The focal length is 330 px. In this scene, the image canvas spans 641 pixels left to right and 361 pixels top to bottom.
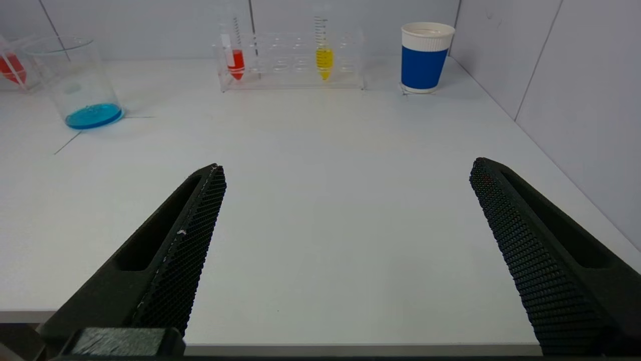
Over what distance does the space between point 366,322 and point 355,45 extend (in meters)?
0.447

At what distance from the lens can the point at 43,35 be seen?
65.7 cm

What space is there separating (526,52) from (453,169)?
20.2cm

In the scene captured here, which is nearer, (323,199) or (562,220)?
(562,220)

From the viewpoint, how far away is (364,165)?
0.369 m

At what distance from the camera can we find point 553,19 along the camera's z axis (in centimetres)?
36.5

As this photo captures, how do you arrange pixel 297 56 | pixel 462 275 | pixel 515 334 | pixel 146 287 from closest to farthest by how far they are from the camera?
pixel 146 287 < pixel 515 334 < pixel 462 275 < pixel 297 56

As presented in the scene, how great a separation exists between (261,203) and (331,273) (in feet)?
0.353

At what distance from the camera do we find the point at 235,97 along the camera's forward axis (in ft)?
1.706

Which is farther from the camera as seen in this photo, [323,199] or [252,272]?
[323,199]

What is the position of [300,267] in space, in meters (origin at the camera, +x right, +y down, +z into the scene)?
(-0.018, 0.066, 0.261)

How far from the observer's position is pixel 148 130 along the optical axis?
44.2 centimetres

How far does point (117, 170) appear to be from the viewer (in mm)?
370

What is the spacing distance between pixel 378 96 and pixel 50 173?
0.443m

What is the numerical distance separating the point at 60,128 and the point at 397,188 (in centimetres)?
46.3

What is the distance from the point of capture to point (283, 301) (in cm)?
23.8

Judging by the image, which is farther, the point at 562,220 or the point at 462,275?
the point at 462,275

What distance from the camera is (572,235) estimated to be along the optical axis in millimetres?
85

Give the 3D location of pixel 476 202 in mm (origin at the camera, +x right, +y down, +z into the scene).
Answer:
(150, 17, 317)

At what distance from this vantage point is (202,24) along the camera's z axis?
2.096 feet

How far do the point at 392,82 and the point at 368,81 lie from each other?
40mm

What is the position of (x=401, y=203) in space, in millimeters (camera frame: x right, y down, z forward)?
(77, 18, 319)

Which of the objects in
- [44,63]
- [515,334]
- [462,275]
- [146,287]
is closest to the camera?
[146,287]
